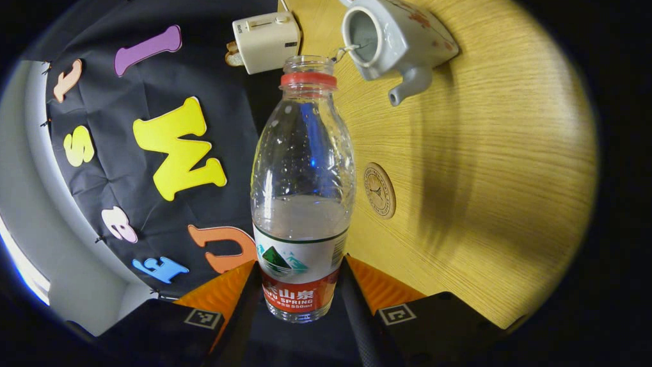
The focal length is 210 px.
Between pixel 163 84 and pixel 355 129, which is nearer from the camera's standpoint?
pixel 355 129

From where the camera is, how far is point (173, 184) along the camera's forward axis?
57.5cm

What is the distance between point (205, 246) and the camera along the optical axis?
695mm

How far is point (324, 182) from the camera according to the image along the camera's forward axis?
9.6 cm

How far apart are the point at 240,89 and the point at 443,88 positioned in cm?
56.8

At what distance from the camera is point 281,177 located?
0.094 meters

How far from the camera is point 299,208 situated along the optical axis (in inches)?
3.76

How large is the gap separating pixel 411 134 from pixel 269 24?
39.7cm

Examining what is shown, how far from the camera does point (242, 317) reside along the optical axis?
76 millimetres

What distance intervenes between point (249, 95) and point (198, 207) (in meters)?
0.476

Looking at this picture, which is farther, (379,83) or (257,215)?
(379,83)

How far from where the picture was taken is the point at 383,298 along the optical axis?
0.090 m

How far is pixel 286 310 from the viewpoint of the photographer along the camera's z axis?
4.56 inches

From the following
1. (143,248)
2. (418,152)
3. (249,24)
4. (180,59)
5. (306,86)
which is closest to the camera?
(306,86)

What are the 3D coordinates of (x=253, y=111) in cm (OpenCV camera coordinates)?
(-21.4, -24.7, 54.9)

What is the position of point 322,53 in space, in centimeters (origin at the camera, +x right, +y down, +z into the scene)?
(0.1, -30.2, 34.3)

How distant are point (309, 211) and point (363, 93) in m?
0.268

